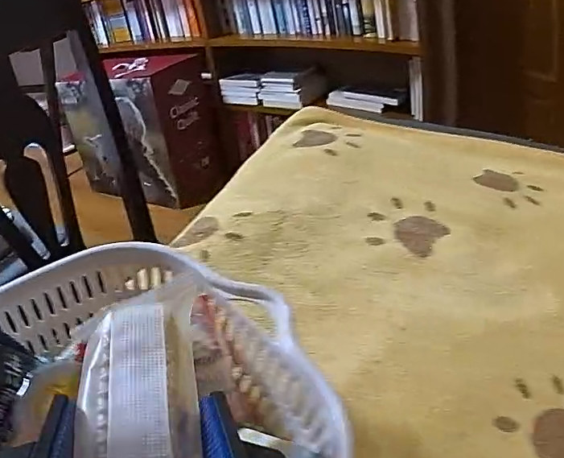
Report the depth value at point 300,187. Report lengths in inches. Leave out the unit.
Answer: 15.3
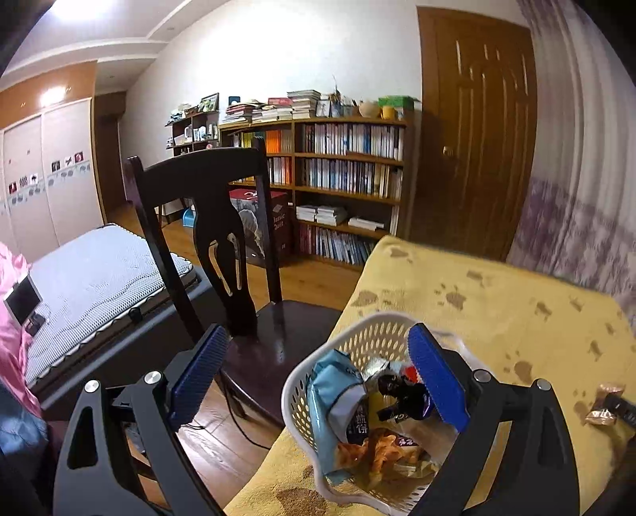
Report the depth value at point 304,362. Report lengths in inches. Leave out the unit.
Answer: 6.8
